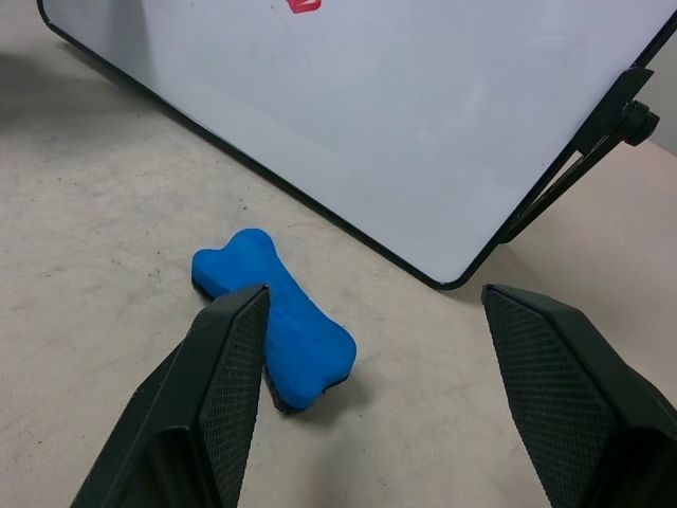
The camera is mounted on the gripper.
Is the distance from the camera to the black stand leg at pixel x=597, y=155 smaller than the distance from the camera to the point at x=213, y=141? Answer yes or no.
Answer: yes
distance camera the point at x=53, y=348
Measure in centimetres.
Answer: 14.0 centimetres
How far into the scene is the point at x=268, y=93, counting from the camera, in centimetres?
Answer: 21.7 centimetres
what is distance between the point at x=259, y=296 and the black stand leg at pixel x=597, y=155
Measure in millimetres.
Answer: 158 millimetres
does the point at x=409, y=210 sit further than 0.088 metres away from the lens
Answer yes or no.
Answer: yes
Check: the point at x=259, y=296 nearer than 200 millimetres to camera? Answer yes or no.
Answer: yes
